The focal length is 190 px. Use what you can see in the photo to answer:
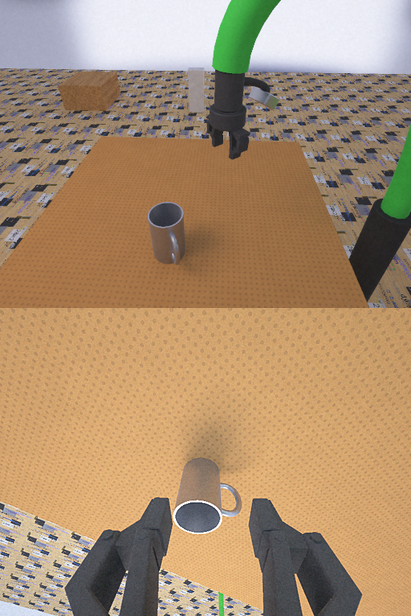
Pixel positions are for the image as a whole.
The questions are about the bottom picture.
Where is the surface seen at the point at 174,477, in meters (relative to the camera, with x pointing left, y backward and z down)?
(0.059, -0.368, 0.029)

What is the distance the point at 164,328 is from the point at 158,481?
0.826 ft

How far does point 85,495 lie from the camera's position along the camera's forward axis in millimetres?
402

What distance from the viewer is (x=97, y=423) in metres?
0.31

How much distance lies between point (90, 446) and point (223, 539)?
14.03 inches

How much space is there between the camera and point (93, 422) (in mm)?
312

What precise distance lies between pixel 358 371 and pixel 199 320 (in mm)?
226

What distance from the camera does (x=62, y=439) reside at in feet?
1.08

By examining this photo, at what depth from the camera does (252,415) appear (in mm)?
298

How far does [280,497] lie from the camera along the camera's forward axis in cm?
38.9

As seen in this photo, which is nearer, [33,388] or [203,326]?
[203,326]

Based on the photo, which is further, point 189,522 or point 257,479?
point 257,479

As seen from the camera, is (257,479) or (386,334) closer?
(386,334)

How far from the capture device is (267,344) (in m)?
0.25

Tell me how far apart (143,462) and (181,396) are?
5.62 inches

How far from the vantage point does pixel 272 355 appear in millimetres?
254

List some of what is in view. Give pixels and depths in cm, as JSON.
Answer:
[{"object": "mug", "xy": [202, 490], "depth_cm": 26.8}]

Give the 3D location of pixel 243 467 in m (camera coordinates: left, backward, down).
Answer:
(-0.071, -0.352, 0.011)
